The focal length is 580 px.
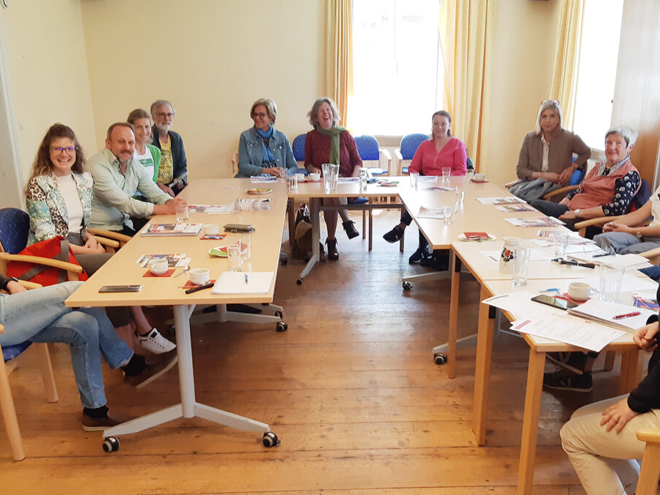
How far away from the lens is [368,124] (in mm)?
6768

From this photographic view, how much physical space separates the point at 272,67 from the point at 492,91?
2.50 m

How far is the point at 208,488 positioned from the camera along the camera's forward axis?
2.07 m

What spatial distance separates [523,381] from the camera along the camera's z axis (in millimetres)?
2772

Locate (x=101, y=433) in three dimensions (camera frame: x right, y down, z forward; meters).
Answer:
(-0.94, 0.76, 2.41)

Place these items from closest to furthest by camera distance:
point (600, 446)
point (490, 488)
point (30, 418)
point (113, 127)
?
point (600, 446) → point (490, 488) → point (30, 418) → point (113, 127)

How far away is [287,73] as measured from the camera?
648cm

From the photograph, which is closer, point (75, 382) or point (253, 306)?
point (75, 382)

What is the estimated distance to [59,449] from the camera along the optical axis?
7.56ft

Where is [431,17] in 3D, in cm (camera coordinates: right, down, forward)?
(114, -256, 645)

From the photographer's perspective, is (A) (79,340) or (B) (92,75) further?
(B) (92,75)

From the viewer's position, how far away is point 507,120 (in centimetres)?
666

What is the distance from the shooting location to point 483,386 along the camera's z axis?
7.35 feet

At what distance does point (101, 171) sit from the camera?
3.38 metres

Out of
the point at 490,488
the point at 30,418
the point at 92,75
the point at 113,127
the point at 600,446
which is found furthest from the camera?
the point at 92,75

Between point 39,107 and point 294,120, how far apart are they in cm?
259

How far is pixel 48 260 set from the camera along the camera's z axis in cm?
267

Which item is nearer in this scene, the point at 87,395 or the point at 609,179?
the point at 87,395

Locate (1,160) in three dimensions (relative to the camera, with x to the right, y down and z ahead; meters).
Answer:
(-2.66, -0.70, 4.77)

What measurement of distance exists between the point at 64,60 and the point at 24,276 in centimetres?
391

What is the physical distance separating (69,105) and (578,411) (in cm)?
569

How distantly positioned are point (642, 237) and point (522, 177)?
1.63m

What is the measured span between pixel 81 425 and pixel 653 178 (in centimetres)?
385
